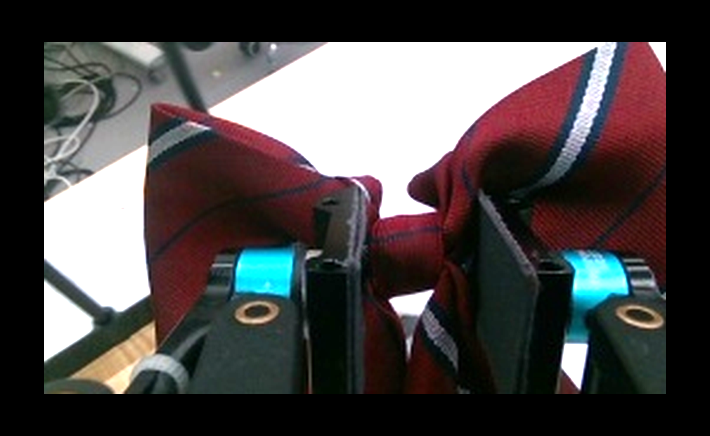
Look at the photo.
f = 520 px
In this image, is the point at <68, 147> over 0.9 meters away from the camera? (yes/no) yes
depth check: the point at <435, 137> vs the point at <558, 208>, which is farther point at <435, 137>
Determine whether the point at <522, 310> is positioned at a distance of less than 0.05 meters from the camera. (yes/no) no
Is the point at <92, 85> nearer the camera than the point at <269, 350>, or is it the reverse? point at <269, 350>
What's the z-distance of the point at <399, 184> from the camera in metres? 0.337
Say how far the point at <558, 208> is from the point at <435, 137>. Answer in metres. 0.275
